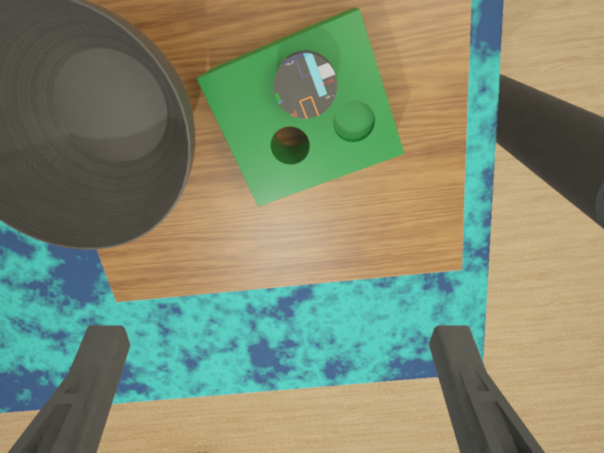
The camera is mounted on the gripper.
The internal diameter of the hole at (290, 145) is 1.2 inches.
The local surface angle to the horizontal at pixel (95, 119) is 0°.
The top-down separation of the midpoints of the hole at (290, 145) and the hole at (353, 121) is 2.1 inches.
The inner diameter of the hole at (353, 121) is 1.3 inches.
